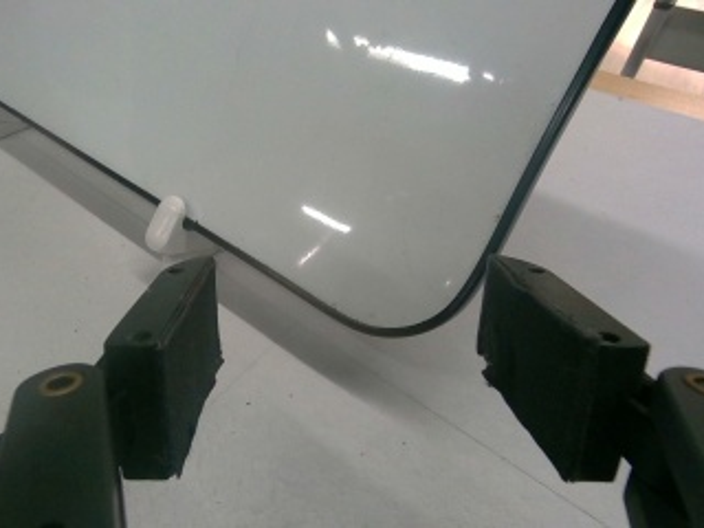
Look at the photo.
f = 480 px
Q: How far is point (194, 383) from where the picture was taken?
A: around 81 millimetres
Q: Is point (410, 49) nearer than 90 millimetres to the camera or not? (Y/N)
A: N
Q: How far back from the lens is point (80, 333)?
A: around 175 millimetres
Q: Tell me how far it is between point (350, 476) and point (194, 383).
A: around 86 millimetres
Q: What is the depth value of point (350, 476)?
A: around 149 millimetres
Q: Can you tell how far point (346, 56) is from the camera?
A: around 162 millimetres
